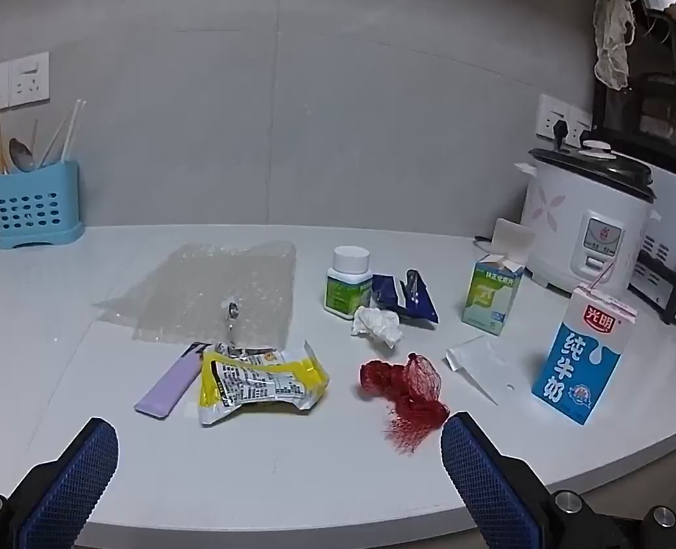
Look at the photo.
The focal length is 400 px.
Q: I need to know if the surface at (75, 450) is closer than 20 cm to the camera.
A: Yes.
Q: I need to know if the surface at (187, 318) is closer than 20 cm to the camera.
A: No.
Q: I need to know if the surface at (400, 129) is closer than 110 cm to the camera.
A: Yes.
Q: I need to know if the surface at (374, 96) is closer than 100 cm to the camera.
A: Yes.
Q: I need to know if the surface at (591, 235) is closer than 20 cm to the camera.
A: No.
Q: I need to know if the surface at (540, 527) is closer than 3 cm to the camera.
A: No.
